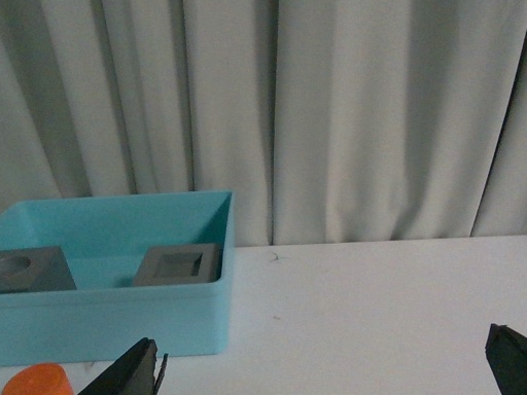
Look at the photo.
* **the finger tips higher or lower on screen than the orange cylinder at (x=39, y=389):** Higher
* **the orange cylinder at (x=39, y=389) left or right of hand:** Left
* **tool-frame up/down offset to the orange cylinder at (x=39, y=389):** 0.183 m down
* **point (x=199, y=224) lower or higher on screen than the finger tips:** Higher
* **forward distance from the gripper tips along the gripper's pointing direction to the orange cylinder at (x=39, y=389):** 0.143 m
